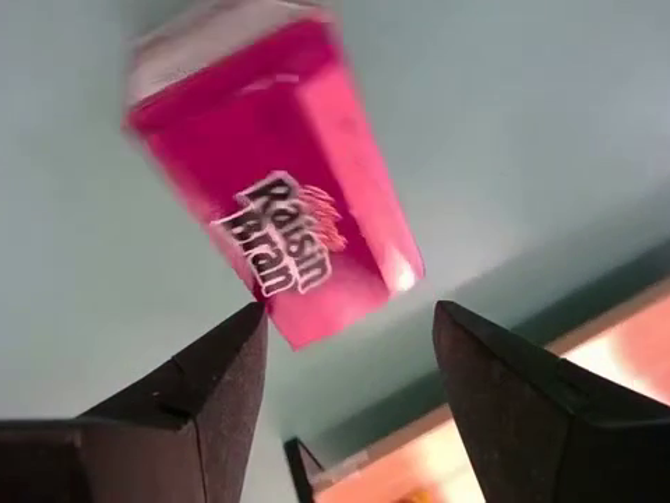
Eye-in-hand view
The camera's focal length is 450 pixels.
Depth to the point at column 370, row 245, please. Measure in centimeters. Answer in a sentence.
The camera is separated from the point at column 370, row 245 by 10.6 centimeters.
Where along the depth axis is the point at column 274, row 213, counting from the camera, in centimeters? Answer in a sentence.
From the viewpoint of this photo, the point at column 274, row 213 is 9.4 centimeters away.
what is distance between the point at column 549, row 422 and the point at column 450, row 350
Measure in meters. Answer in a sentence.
The real-world distance between the point at column 549, row 422 and the point at column 450, row 350 is approximately 0.034 meters.
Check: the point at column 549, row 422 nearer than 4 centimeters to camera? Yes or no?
No
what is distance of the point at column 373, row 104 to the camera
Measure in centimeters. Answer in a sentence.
Measured from the camera, the point at column 373, row 104 is 21.8 centimeters away.
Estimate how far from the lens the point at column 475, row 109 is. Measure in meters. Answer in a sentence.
The z-distance from the camera to the point at column 475, row 109 is 0.237 meters.
